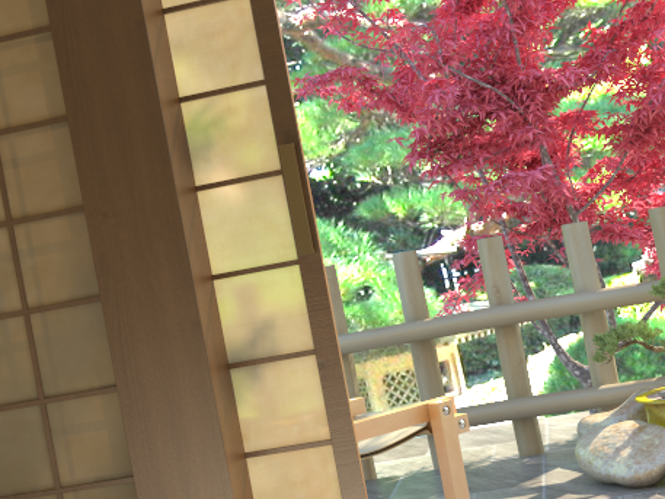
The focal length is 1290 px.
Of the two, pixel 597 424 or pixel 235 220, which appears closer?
pixel 235 220

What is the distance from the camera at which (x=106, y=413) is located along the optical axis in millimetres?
3512

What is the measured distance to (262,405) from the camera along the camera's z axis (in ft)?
11.7

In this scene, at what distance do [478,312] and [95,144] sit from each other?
2.89 meters

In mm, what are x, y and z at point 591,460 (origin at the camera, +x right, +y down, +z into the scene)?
(1016, 828, 5084)

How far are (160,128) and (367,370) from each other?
6.34 metres

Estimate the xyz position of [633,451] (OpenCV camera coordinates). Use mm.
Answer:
(1161, 780, 4999)

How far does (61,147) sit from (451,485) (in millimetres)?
1709

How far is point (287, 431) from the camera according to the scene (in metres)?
3.54

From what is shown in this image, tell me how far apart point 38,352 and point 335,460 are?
0.87 metres

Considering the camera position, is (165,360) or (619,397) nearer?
(165,360)

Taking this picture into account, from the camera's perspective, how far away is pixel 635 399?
5356 mm

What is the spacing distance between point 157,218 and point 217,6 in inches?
24.7

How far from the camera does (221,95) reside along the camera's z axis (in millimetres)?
3548

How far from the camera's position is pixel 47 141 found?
11.5 ft

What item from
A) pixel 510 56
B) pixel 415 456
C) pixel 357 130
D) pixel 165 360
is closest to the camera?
pixel 165 360

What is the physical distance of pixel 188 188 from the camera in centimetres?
348

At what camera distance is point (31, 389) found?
3.55m

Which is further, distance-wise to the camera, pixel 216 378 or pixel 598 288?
pixel 598 288

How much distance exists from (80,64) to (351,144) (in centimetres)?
622

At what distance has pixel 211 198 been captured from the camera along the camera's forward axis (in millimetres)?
3562

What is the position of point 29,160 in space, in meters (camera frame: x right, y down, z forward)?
(-0.83, -0.24, 3.53)

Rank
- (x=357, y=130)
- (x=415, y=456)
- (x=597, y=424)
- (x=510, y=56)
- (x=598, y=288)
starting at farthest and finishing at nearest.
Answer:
(x=357, y=130)
(x=415, y=456)
(x=510, y=56)
(x=598, y=288)
(x=597, y=424)
